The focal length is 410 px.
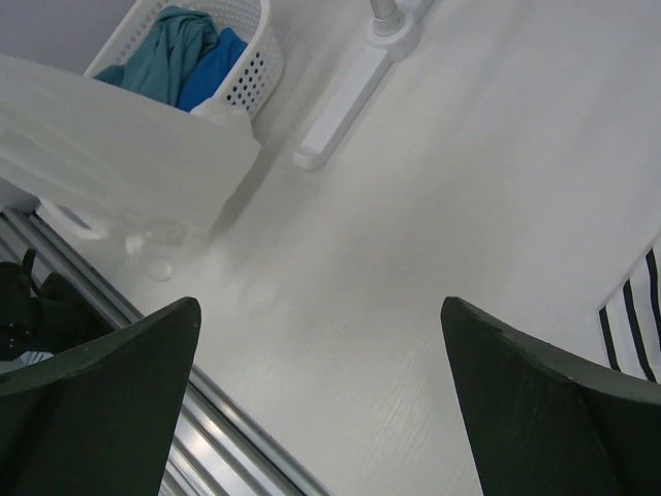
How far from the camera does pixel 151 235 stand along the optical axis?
1.701ft

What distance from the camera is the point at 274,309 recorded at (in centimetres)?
42.8

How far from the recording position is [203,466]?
40.5 cm

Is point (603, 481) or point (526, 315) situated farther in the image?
point (526, 315)

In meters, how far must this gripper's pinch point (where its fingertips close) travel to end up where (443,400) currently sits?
0.242

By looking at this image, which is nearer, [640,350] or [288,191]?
[640,350]

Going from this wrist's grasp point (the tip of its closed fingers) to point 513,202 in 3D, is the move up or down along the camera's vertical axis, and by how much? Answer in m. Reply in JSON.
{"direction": "up", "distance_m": 0.065}

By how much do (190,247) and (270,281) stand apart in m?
0.125

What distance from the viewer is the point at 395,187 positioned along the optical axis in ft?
1.362

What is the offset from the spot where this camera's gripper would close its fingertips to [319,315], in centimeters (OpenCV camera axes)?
(-0.7, 4.4, 25.7)

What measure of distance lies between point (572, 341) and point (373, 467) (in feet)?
0.643

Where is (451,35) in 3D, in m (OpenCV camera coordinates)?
(0.134, -0.238, 0.442)

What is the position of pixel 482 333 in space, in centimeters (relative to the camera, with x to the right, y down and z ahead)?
(4.3, 2.3, 11.3)

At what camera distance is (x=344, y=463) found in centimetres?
35.8

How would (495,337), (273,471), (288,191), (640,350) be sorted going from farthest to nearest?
1. (288,191)
2. (273,471)
3. (640,350)
4. (495,337)

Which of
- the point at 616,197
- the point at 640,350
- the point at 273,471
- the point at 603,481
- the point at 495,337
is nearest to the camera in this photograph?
the point at 603,481

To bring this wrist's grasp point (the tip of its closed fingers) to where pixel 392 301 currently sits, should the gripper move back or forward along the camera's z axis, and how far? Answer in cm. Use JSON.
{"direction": "forward", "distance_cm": 23.3}

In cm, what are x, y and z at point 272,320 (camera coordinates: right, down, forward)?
(-6.1, 7.3, 42.4)

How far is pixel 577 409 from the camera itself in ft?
0.232

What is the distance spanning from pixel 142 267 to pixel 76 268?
12.1 cm

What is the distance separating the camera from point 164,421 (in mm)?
117

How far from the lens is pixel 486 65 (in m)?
0.416

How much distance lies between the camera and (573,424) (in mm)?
72

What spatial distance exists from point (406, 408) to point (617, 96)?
33.6 cm

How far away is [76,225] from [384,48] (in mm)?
396

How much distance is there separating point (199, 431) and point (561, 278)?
1.237 ft
